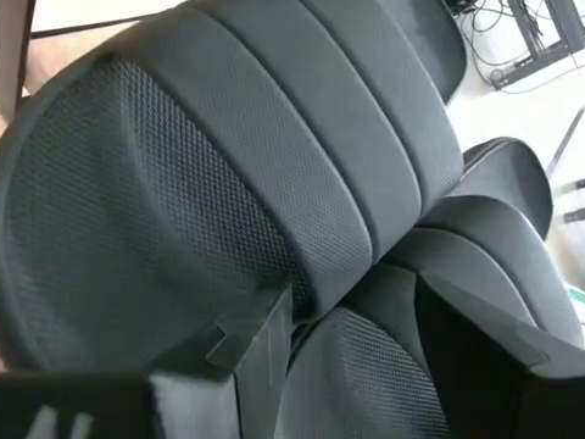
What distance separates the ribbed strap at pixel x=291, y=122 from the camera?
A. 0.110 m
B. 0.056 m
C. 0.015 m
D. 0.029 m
A.
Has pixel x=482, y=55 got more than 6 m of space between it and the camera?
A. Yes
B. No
B.
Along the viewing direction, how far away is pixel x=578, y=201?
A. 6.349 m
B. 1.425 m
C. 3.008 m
C.
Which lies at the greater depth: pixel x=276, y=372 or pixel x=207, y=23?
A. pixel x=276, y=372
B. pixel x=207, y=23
B.
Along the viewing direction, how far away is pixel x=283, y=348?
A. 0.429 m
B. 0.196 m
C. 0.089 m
C.
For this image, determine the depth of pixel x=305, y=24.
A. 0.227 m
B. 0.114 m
B.
